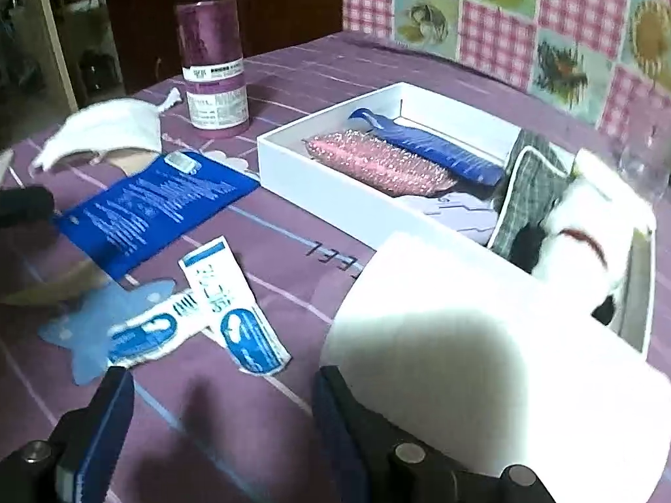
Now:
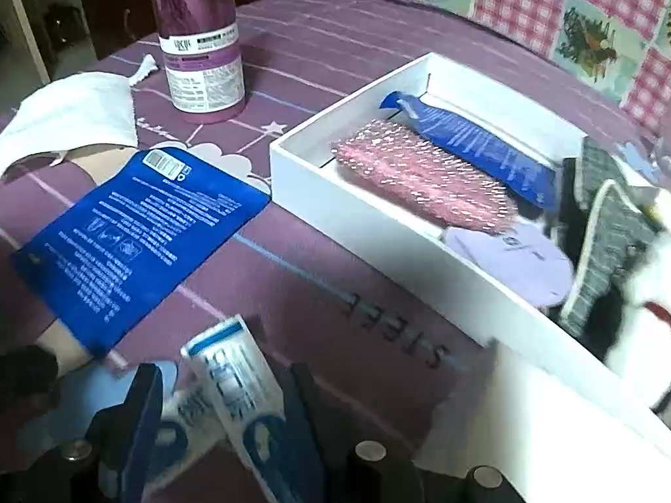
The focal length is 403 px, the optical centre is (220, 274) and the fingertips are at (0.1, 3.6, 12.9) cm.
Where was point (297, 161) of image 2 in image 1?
[277, 148]
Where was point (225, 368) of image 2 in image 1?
[211, 277]
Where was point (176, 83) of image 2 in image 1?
[194, 106]
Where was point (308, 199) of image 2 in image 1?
[284, 178]
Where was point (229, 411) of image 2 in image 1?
[211, 307]
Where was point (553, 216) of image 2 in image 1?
[496, 195]
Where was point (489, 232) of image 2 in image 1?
[429, 196]
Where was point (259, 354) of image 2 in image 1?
[237, 269]
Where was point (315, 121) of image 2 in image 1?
[294, 124]
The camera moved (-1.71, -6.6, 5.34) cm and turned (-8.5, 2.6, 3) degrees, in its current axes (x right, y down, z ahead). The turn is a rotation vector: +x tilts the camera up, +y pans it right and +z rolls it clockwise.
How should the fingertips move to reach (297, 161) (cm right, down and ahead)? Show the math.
In image 1: (277, 148)
Lens distortion: small
Without the rotation = (277, 148) rotated by (8.5, -2.6, -3) degrees = (253, 77)
Parallax in y = 77 - 161 = -84 px
Pixels from centre = 77 - 274 = -197 px
Depth = (focal length · move down - pixels from centre · move ahead) / parallax = (403 · (-6.6) - (-197) · 5.34) / (-84) = (-2659.8 - (-1051.98)) / (-84) = -1607.82 / (-84) = 19.1 cm
Right of the camera ≈ 3.8 cm
Down from the camera ≈ -5.6 cm
Offset = (right, down, depth) - fingertips = (3.8, -5.6, 19.1) - (0.1, 3.6, 12.9) = (3.7, -9.2, 6.2) cm
Would the fingertips close on that exact spot? no
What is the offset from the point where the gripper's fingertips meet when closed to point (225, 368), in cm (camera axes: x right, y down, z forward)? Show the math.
In image 1: (211, 277)
Lens distortion: small
Without the rotation = (211, 277) rotated by (8.5, -2.6, -3) degrees = (191, 218)
Parallax in y = 218 - 368 = -150 px
Pixels from centre = 218 - 274 = -56 px
Depth = (focal length · move down - pixels from centre · move ahead) / parallax = (403 · (-6.6) - (-56) · 5.34) / (-150) = (-2659.8 - (-299.04)) / (-150) = -2360.76 / (-150) = 15.7 cm
Right of the camera = (x - centre x) · depth / focal length = (225 - 220) · 15.7 / 403 = 0.2 cm
Down from the camera = (y - centre y) · depth / focal length = (368 - 274) · 15.7 / 403 = 3.7 cm
Offset = (right, down, depth) - fingertips = (0.2, 3.7, 15.7) - (0.1, 3.6, 12.9) = (0.1, 0.1, 2.8) cm
Would the fingertips close on that exact spot? no
